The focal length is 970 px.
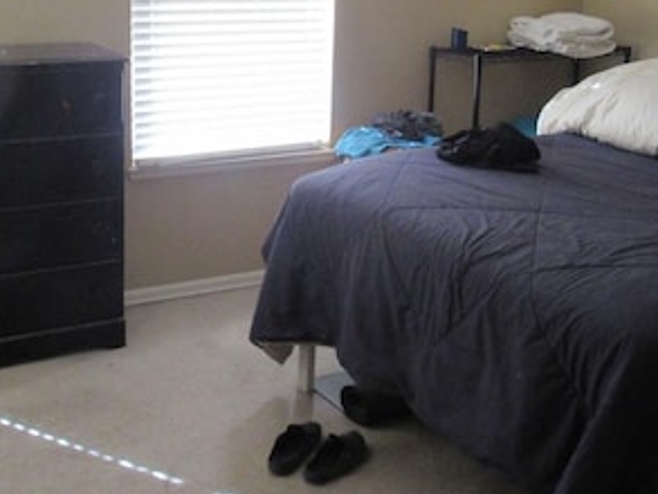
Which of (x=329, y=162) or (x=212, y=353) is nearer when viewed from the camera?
(x=212, y=353)

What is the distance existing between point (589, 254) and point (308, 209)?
912mm

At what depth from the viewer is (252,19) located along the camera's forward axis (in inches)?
153

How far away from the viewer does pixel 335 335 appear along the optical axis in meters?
2.77

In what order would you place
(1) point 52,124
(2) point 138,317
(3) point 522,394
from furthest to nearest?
(2) point 138,317
(1) point 52,124
(3) point 522,394

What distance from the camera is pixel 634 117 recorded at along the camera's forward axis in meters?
3.18

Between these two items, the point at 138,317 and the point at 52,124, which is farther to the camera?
the point at 138,317

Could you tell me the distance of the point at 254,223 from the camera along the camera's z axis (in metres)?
4.12

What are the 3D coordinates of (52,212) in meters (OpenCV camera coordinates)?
(-0.93, -0.12, 3.25)

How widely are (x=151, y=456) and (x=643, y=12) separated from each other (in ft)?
9.92

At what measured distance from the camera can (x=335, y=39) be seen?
160 inches

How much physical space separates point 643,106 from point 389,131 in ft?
3.63

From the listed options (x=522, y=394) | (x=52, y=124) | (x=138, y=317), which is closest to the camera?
(x=522, y=394)

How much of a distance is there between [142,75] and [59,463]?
1600 millimetres

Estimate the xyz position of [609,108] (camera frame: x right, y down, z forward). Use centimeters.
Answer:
(97, -48, 331)

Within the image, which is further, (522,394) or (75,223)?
(75,223)

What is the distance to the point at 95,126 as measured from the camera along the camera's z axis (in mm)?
3242

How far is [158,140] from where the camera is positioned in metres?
3.82

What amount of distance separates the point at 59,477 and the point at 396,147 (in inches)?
71.9

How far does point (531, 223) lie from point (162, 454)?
123 centimetres

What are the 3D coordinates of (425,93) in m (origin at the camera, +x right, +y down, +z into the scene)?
(0.44, -0.70, 4.37)

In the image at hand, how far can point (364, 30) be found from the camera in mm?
4109

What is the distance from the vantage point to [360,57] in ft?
13.6
